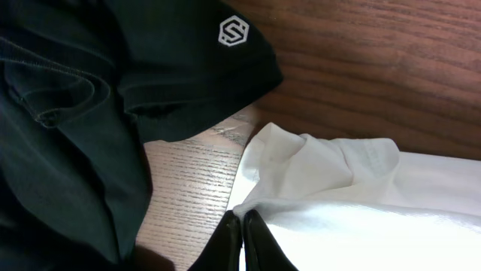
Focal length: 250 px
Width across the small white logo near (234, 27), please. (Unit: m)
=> 0.016
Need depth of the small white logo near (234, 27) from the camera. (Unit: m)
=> 0.142
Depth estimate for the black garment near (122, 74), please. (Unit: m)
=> 0.149
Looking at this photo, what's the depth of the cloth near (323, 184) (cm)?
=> 17.8
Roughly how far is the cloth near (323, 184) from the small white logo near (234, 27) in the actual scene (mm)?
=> 123
